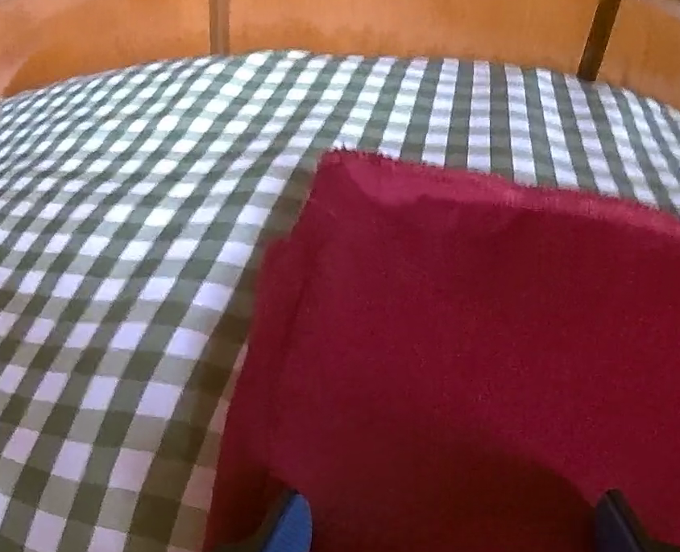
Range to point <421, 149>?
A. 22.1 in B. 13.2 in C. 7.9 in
B.
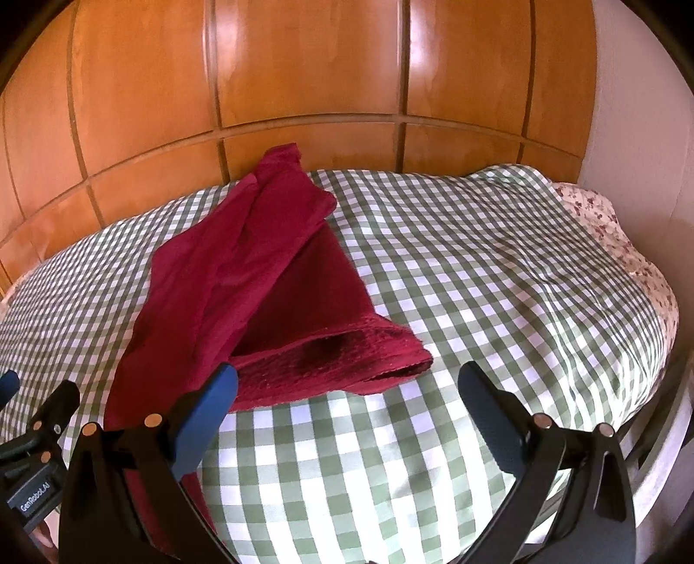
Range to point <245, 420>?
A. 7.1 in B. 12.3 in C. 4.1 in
A.
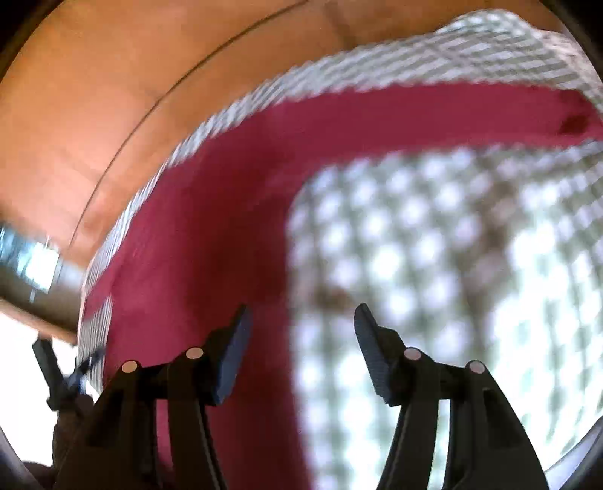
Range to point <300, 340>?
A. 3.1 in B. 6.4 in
B.
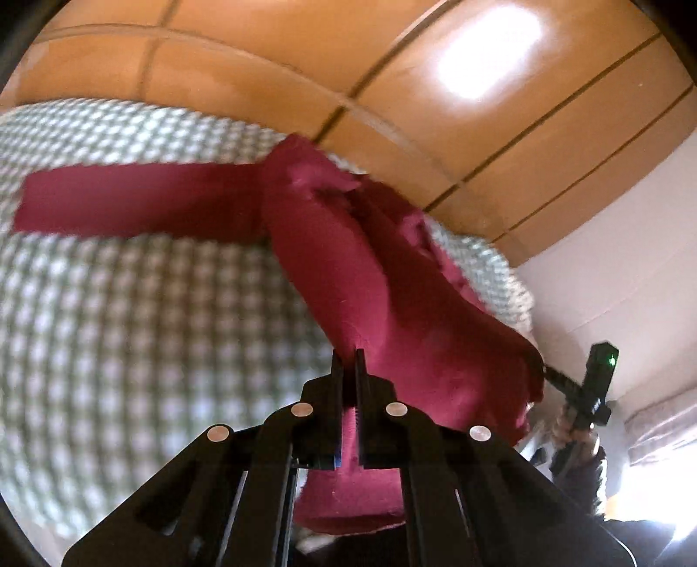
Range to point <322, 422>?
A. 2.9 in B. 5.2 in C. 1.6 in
A.
